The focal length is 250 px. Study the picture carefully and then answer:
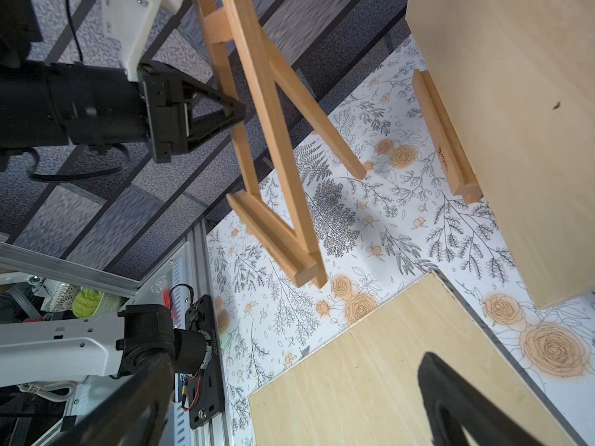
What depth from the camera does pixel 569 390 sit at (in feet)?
0.659

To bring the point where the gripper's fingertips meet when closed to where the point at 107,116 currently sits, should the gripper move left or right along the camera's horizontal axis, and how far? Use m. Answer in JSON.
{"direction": "left", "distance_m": 0.152}

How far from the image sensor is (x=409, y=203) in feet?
1.125

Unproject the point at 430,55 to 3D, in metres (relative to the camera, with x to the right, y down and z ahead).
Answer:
(0.179, -0.212, 0.343)

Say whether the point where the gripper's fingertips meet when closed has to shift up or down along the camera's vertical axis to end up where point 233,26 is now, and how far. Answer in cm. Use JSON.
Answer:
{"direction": "up", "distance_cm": 17.4}

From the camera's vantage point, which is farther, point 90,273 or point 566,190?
point 90,273

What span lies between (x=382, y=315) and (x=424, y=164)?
203 mm

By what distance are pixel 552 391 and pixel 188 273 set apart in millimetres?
598

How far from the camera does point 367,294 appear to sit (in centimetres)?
32.4

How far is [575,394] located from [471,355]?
0.223 ft

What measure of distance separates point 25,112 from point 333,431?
0.384 metres

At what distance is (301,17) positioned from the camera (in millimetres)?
452

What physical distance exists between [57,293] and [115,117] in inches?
32.48

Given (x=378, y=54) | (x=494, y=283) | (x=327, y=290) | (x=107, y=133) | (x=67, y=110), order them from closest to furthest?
(x=67, y=110)
(x=107, y=133)
(x=494, y=283)
(x=327, y=290)
(x=378, y=54)

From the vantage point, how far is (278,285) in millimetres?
415

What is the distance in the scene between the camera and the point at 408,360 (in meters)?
0.265

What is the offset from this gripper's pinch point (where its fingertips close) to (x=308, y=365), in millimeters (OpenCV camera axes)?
(15, 122, 228)

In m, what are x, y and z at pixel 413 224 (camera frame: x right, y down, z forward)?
(0.151, 0.002, 0.328)

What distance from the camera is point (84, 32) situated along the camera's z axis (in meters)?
0.358

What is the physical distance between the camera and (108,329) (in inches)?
12.82

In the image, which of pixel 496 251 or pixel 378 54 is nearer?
pixel 496 251

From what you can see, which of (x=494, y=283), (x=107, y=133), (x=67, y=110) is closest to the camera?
(x=67, y=110)

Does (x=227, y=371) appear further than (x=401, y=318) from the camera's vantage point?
Yes

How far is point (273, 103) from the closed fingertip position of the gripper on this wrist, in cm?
16.1

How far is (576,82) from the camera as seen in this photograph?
0.497ft

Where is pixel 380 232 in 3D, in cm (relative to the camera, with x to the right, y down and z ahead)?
(11.6, 1.3, 35.0)

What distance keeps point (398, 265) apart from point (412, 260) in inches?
0.68
